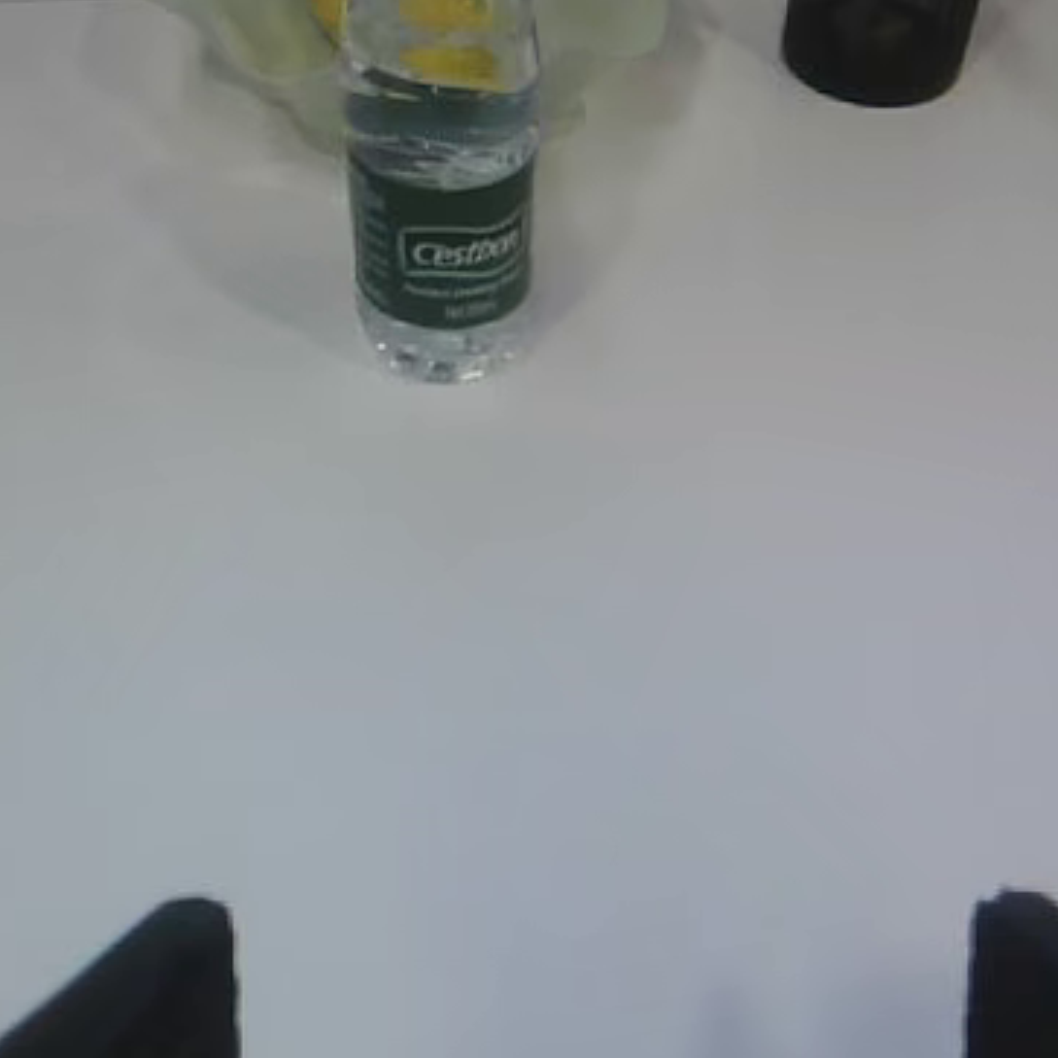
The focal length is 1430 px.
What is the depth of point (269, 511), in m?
0.45
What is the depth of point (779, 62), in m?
0.63
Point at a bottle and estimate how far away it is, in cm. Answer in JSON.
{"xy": [441, 56], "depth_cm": 40.1}
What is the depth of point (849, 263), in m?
0.54
